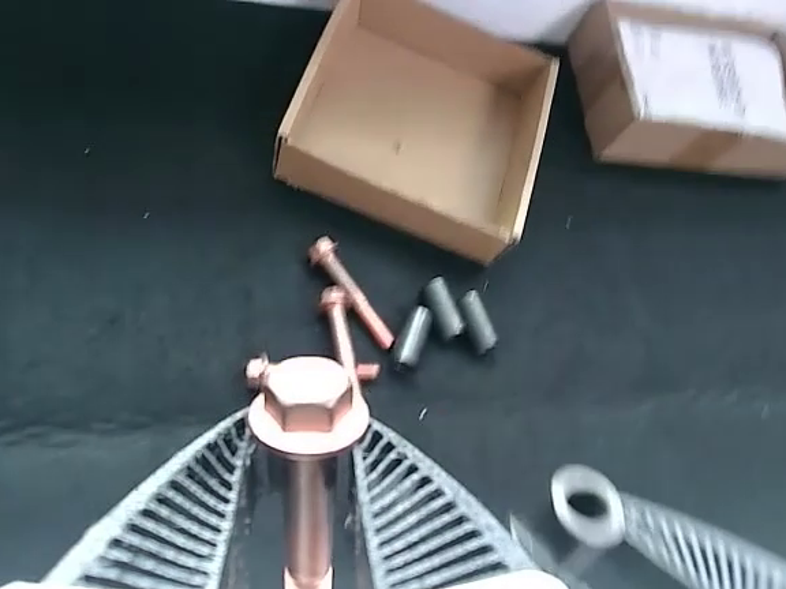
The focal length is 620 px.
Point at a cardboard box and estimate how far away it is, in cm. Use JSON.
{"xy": [396, 203], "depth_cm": 37.2}
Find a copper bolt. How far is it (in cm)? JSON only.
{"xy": [307, 404], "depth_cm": 11.5}
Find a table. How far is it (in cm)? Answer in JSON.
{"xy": [97, 205], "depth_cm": 34.3}
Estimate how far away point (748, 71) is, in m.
0.475
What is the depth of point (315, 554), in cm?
13.9
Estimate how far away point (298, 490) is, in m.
0.122
